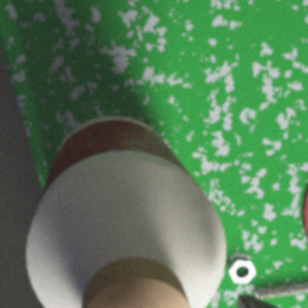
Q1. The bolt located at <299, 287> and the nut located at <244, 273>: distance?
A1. 3.2 centimeters

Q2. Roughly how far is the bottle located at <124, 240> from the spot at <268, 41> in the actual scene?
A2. 16.4 centimeters

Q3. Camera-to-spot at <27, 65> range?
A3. 25.3 centimeters

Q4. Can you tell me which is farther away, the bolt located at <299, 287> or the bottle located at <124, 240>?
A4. the bolt

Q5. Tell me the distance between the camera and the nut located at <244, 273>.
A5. 29.1 centimeters

